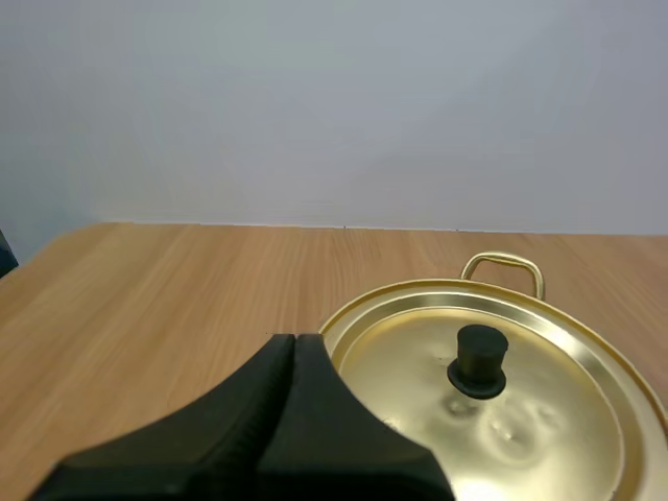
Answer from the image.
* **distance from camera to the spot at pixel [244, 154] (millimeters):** 465
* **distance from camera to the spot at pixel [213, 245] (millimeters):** 467
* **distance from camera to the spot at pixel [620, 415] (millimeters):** 191
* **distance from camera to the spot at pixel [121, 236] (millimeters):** 484
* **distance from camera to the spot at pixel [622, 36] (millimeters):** 391
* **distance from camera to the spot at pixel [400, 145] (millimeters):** 454
